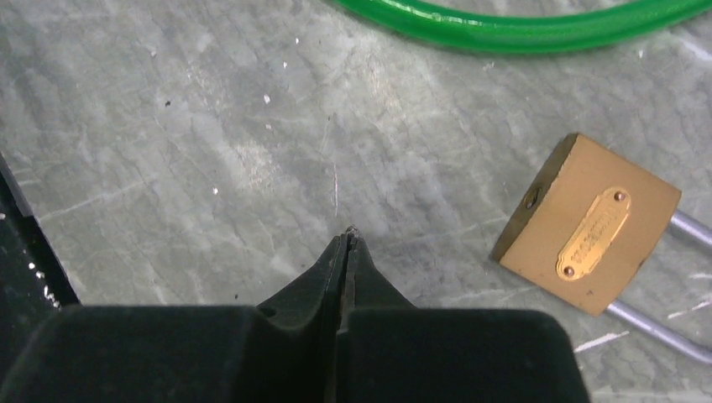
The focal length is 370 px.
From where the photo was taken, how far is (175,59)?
0.488 ft

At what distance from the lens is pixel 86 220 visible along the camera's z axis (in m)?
0.159

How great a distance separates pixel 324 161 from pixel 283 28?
2.17 inches

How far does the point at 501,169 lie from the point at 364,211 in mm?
58

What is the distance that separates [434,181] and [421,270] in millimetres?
38

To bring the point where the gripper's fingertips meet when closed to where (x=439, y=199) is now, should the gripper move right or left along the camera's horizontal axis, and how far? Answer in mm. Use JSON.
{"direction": "right", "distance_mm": 37}

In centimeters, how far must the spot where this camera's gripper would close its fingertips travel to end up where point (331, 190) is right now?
2.4

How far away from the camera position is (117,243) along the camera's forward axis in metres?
0.160

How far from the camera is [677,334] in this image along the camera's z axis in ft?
0.488

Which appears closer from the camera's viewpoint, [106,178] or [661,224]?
[661,224]

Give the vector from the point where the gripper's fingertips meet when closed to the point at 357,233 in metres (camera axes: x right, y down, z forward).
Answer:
(0.004, -0.004, 0.004)

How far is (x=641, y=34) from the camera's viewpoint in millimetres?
138

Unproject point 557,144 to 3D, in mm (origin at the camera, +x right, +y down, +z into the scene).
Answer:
(77, -22, 144)

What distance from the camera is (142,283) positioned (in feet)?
0.529

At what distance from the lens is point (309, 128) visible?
149mm

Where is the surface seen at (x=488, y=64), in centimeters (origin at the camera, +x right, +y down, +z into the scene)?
(4.9, -5.3, 14.3)

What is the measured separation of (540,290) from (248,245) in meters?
0.125

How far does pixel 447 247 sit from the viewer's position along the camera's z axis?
0.152 metres

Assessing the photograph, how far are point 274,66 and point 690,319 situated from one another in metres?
0.202

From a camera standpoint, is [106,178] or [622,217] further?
[106,178]

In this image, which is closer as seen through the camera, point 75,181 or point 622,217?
point 622,217

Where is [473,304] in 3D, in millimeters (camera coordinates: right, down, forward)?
(47, 44, 155)

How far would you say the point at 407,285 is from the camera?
6.11 inches

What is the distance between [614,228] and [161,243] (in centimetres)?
18.2

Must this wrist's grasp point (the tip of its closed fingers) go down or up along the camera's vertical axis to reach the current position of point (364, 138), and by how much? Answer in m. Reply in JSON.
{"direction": "up", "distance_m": 0.043}
